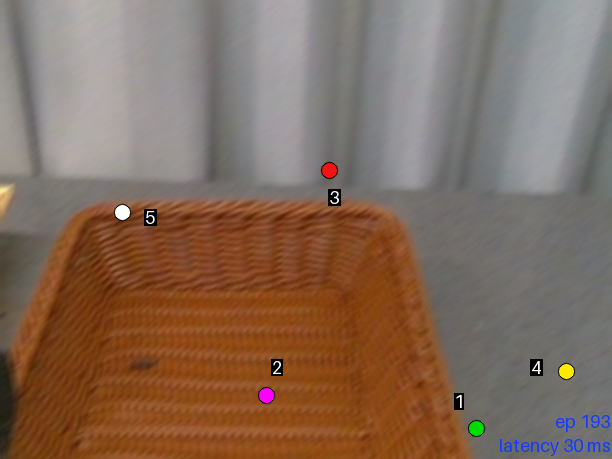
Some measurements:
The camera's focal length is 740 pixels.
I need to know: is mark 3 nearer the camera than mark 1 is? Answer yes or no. No
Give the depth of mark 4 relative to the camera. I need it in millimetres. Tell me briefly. Mark 4 sits 519 mm from the camera.
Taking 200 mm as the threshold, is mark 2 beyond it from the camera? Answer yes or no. Yes
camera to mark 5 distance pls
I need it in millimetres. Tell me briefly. The distance between the lens and mark 5 is 536 mm.
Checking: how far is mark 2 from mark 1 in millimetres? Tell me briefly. In the real scene, mark 2 and mark 1 are separated by 131 mm, point to point.
